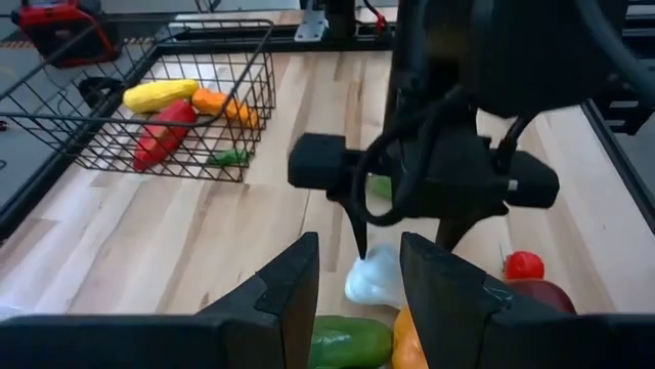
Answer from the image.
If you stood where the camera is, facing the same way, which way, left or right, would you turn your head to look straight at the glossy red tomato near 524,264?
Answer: Right.
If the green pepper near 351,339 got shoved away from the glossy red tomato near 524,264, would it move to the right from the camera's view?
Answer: No.
